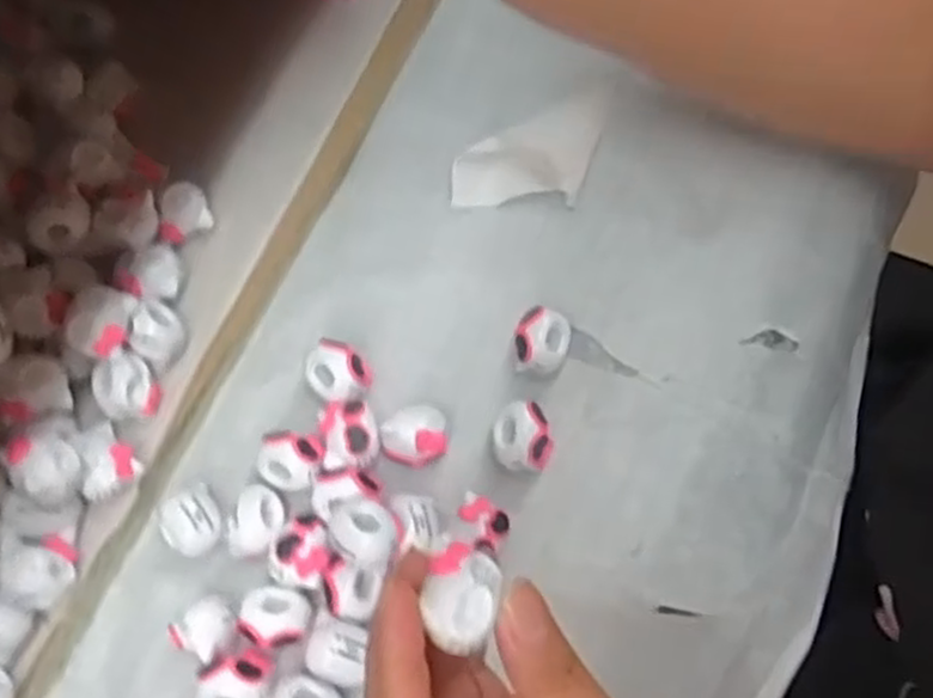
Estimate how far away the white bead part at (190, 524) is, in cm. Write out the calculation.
Edges: (174, 494), (207, 552)
True span ≈ 2.4 cm
Apparent span = √((207 - 174)² + (552 - 494)²) = 67 px
Focal length ≈ 900 px
Depth = focal length · true span / apparent span = 900 · 2.4 / 67 = 32.2 cm
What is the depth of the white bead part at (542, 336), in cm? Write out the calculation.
Edges: (542, 305), (542, 375)
True span ≈ 2.7 cm
Apparent span = 375 - 305 = 70 px
Depth = focal length · true span / apparent span = 900 · 2.7 / 70 = 34.7 cm
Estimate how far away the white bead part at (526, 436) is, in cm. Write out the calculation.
Edges: (522, 400), (522, 471)
True span ≈ 2.7 cm
Apparent span = 471 - 400 = 71 px
Depth = focal length · true span / apparent span = 900 · 2.7 / 71 = 34.2 cm
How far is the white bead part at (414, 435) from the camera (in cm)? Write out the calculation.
Edges: (379, 435), (448, 436)
True span ≈ 2.6 cm
Apparent span = √((448 - 379)² + (436 - 435)²) = 69 px
Depth = focal length · true span / apparent span = 900 · 2.6 / 69 = 33.9 cm
